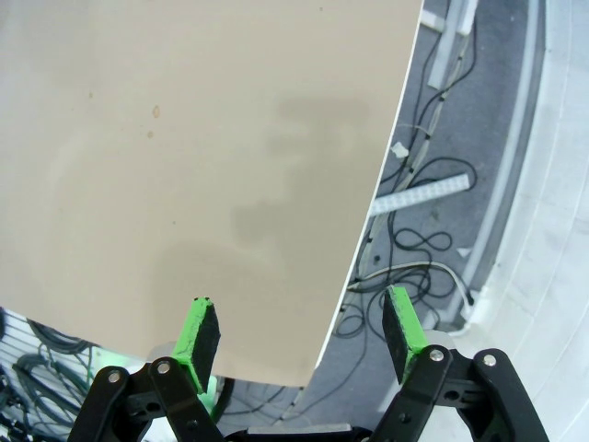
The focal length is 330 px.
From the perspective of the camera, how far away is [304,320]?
1.235ft

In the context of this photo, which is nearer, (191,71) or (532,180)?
(191,71)

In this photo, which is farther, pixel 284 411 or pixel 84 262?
pixel 284 411

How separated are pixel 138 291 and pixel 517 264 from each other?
1.48m

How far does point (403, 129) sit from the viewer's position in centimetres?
123.3

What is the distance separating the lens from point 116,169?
0.30 meters

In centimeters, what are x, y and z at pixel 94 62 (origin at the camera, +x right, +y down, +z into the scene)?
(-20.0, -16.5, 26.2)

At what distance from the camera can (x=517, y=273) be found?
1.24 m

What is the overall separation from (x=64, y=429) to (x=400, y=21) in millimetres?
1023

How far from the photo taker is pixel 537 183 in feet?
3.88

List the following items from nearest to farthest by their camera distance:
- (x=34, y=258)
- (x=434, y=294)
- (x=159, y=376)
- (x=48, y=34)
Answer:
(x=159, y=376) < (x=48, y=34) < (x=34, y=258) < (x=434, y=294)

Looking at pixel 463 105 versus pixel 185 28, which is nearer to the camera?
pixel 185 28

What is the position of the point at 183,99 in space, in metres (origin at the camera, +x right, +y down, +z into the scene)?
(-0.105, -0.120, 0.286)

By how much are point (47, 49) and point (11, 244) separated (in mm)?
238

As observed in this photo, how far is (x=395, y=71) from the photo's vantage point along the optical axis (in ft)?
0.97

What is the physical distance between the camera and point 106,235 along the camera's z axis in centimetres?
32.0

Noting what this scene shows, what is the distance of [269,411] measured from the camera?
154.5cm

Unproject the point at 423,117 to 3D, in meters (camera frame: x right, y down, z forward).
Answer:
(0.516, -0.441, 1.223)

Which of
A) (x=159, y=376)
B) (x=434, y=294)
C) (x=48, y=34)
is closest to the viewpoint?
(x=159, y=376)

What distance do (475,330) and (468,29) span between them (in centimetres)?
140.1

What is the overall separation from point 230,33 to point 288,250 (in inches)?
8.79

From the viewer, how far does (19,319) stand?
48.6 centimetres

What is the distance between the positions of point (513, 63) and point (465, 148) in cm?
50.3
